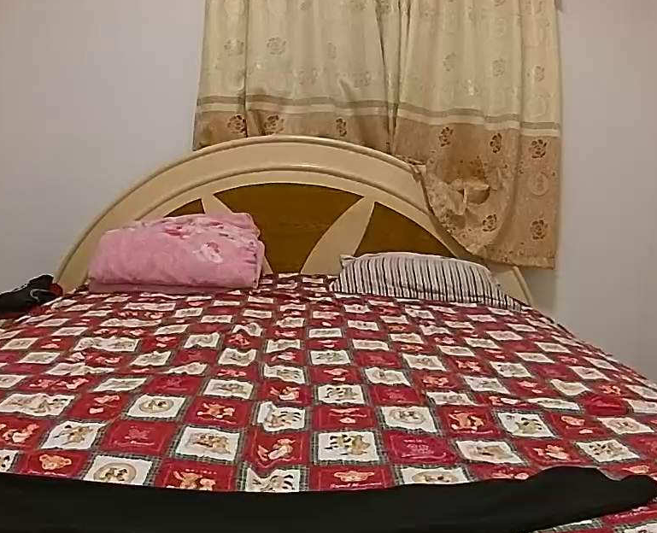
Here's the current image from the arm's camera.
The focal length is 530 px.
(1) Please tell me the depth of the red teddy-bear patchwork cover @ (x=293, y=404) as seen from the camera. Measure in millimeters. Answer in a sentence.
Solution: From the lens, the red teddy-bear patchwork cover @ (x=293, y=404) is about 771 millimeters away.
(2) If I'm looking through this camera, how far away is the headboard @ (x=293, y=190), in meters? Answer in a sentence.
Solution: Seen from the camera, the headboard @ (x=293, y=190) lies at a depth of 2.037 meters.
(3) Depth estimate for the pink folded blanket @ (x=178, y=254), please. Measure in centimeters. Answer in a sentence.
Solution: The pink folded blanket @ (x=178, y=254) has a depth from the camera of 166.6 centimeters.
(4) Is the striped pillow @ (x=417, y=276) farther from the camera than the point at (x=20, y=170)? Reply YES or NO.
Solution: NO.
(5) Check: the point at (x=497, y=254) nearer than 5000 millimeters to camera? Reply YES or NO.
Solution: YES.
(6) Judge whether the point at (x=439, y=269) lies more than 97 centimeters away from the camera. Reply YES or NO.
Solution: YES.
